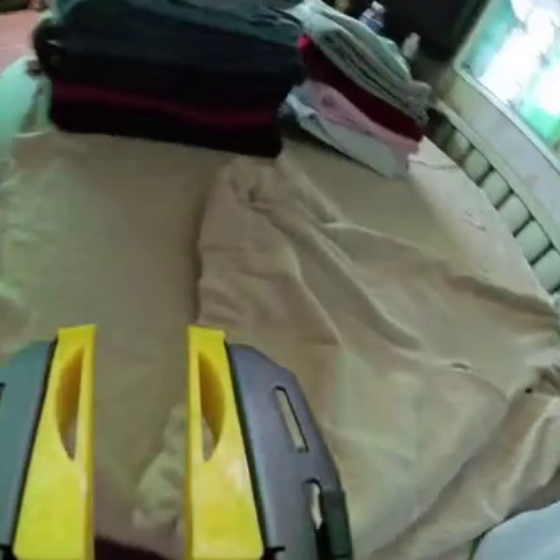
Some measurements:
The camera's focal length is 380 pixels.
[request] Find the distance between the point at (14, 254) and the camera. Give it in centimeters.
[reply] 29.4 cm
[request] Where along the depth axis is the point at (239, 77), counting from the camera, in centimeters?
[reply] 49.2 cm
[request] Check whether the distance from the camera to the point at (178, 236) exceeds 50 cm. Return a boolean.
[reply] false
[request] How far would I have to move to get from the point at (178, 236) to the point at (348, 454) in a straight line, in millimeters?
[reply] 279 mm
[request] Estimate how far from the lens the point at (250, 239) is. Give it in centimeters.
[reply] 43.4 cm
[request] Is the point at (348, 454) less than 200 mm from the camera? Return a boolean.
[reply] false
